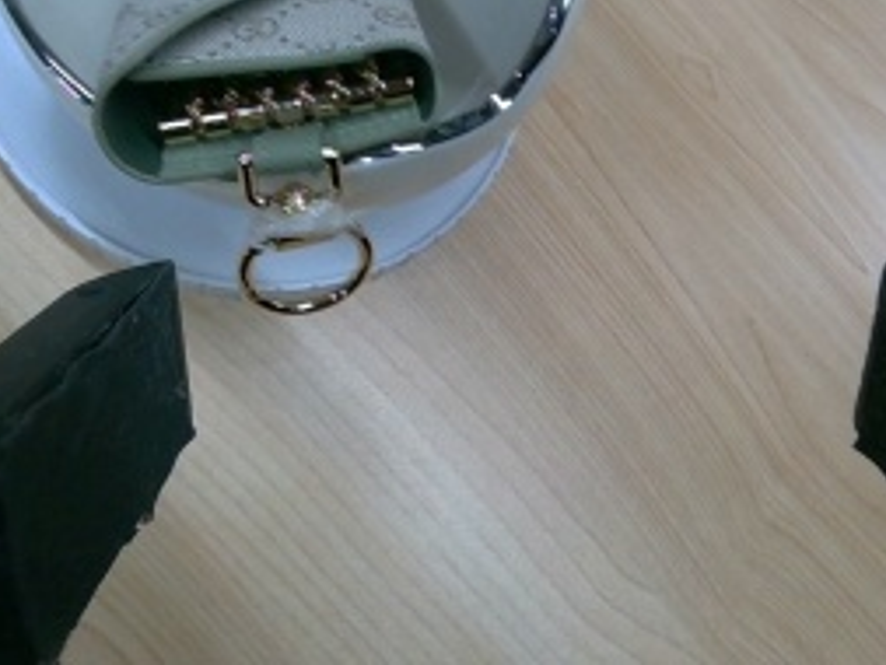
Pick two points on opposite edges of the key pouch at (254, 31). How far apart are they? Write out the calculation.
Physical span: about 5.7 cm
Opposite edges: (113, 31), (421, 31)
Span in the image = 421 - 113 = 308 px
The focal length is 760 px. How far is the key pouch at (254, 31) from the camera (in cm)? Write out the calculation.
Distance = focal length * physical span / span in the image = 760 * 5.7 / 308 = 14.1 cm
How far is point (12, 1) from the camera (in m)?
0.154
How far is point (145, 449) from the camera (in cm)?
8.1
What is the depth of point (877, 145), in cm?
31.5
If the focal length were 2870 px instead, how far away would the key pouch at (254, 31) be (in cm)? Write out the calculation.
Distance = focal length * physical span / span in the image = 2870 * 5.7 / 308 = 53.1 cm
